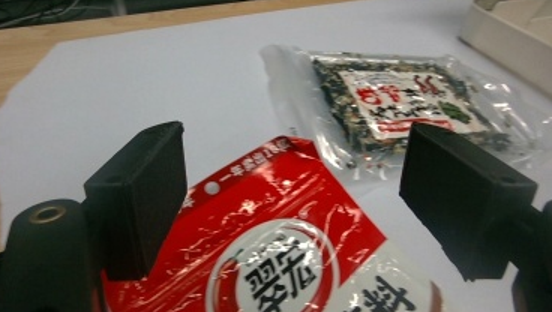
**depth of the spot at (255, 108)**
Roughly 302 millimeters.

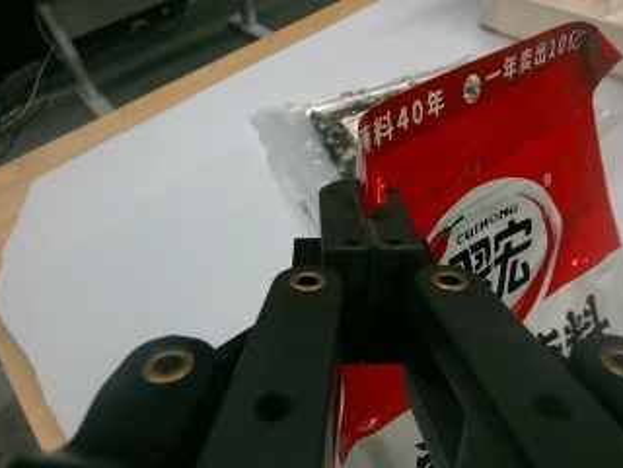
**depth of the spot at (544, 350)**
Roughly 59 millimeters.

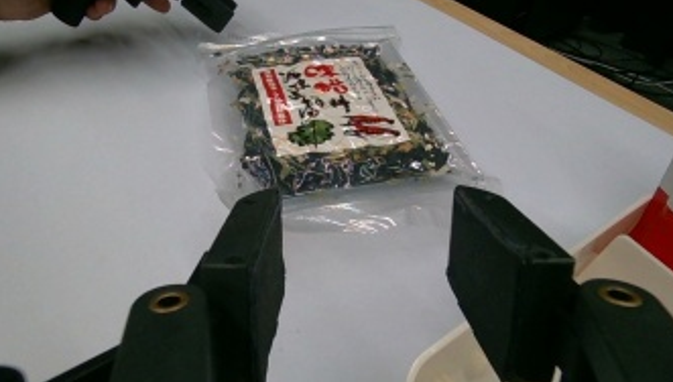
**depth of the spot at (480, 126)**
Roughly 363 millimeters.

